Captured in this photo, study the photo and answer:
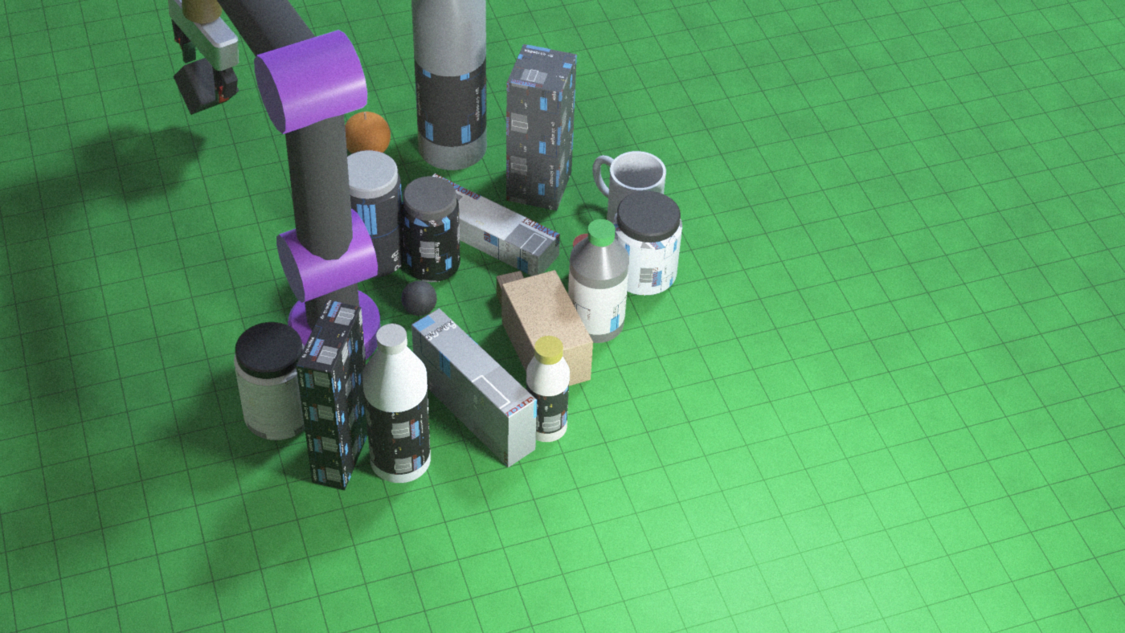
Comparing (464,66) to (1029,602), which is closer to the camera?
(1029,602)

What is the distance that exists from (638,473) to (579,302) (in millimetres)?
213

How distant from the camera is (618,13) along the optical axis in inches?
93.92

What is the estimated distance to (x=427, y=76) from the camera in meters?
2.062

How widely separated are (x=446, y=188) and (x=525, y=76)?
0.530 feet

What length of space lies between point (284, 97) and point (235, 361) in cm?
32.9

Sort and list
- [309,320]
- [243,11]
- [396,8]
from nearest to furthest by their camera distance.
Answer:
[243,11], [309,320], [396,8]

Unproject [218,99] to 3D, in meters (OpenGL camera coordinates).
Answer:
(-0.422, 0.267, -2.100)

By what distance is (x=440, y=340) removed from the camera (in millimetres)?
1863

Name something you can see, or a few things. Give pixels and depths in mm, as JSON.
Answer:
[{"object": "jar", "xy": [649, 240], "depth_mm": 1962}]

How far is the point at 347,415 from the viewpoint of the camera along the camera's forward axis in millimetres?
1781

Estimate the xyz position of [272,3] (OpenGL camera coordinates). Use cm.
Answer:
(-29.6, 31.9, -174.1)

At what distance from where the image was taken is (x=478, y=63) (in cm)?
206.1

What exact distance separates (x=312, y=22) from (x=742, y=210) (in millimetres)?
669

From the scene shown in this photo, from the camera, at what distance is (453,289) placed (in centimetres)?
203.3

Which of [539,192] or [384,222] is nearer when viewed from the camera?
[384,222]

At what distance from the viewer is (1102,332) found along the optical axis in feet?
6.617

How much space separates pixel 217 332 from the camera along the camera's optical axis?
1979 mm
